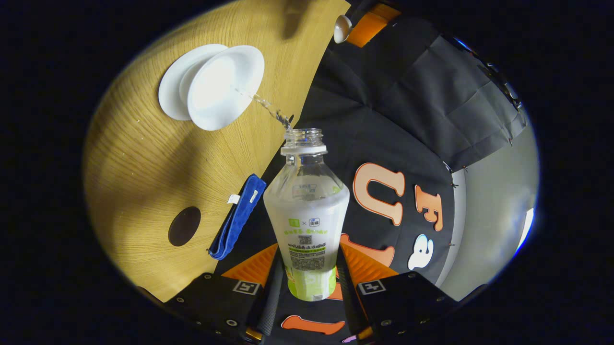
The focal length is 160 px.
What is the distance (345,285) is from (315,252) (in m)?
0.034

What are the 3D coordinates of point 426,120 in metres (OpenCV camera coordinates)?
(0.613, -0.330, 0.569)

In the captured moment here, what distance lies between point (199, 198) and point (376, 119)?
76.7cm

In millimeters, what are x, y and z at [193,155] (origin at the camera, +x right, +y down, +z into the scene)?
(-183, -39, 193)

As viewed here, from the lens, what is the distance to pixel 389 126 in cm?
64.5

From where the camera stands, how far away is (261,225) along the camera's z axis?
465 millimetres

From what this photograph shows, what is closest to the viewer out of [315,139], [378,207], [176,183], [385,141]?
[315,139]

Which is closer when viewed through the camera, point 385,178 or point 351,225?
point 351,225

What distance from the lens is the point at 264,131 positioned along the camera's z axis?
0.437 meters

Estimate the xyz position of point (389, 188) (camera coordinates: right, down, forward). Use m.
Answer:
(0.360, 0.058, 0.607)

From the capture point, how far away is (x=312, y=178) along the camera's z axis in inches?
3.41

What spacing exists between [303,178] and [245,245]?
47.7cm

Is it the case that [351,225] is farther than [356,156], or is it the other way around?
[356,156]

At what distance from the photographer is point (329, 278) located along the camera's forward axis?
0.109 meters

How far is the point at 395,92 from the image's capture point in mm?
559

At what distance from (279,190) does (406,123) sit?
32.20 inches

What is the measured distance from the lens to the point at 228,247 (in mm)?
421

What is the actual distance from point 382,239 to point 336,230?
55.6 centimetres

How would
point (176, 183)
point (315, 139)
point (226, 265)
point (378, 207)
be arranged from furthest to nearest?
1. point (378, 207)
2. point (226, 265)
3. point (176, 183)
4. point (315, 139)

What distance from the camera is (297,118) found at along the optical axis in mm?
624

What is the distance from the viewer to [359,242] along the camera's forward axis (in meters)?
0.482

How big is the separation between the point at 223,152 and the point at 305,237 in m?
0.281

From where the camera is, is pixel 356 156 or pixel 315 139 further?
pixel 356 156
